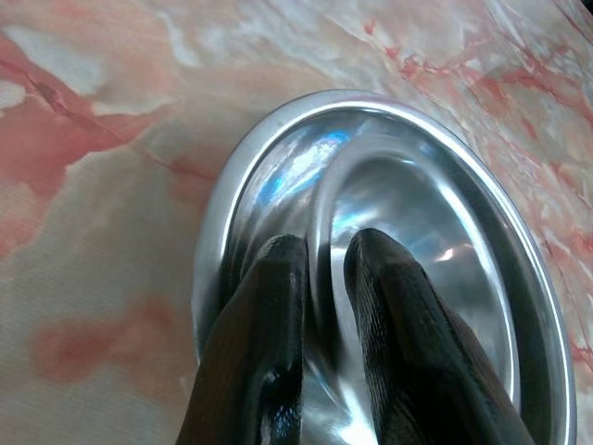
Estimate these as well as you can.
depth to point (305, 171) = 0.145 metres
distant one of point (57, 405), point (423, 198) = point (423, 198)
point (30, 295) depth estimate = 0.108 metres
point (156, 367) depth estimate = 0.117 metres
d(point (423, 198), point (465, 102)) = 0.189 metres
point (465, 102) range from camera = 0.312 metres
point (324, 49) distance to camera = 0.234 metres
